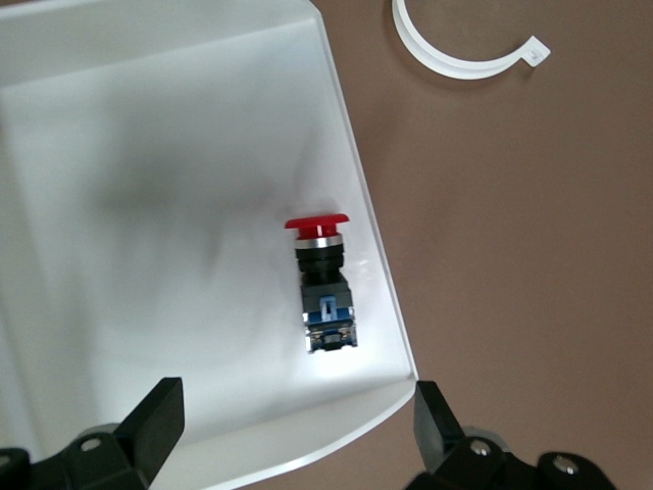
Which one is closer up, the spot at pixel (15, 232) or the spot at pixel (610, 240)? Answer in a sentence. Comparing how far the spot at pixel (15, 232) and the spot at pixel (610, 240) are from the camera, the nearer is the spot at pixel (15, 232).
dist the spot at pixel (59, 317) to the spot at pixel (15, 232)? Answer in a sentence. The estimated distance from the spot at pixel (15, 232) to the spot at pixel (59, 317) is 72 millimeters.
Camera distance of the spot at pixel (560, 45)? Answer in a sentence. The distance between the lens and the spot at pixel (560, 45) is 397 millimeters.
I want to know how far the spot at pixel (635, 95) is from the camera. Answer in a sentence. The z-distance from the camera to the spot at pixel (635, 95) is 403 millimeters.
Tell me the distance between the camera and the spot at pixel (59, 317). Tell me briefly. The spot at pixel (59, 317) sits 305 millimeters from the camera.
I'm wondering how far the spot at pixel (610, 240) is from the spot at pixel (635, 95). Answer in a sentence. The distance from the spot at pixel (635, 95) to the spot at pixel (610, 240) is 151 millimeters.
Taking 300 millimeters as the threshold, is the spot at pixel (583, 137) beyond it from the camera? yes
